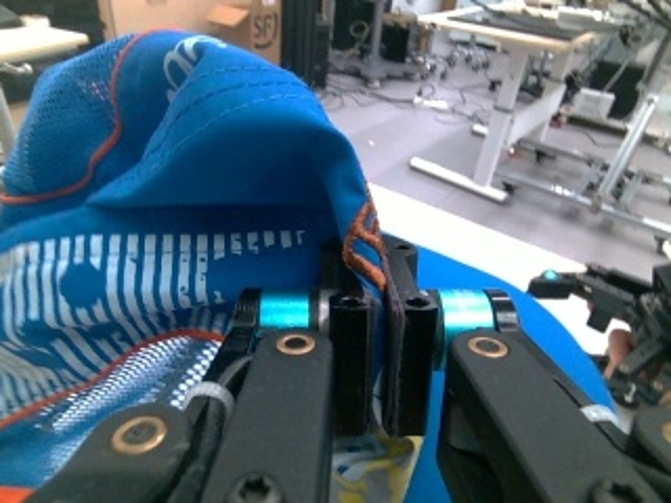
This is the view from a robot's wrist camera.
i need the depth for the point at x=577, y=206
Tell me briefly. Close to 2.03 m.
what depth is the point at x=355, y=460 at
Tell me briefly. About 0.09 m from the camera.
Tell me the distance from the viewpoint to the point at x=395, y=30. Tell me briefly. 3.56 m.
I need the depth offset of the point at x=384, y=162 relative to the point at x=546, y=242, please. Answer in a sentence. That's about 0.49 m.
In the actual world, the point at x=619, y=265 is how far from the point at x=355, y=460? Answer in a sentence. I'd say 2.02 m.
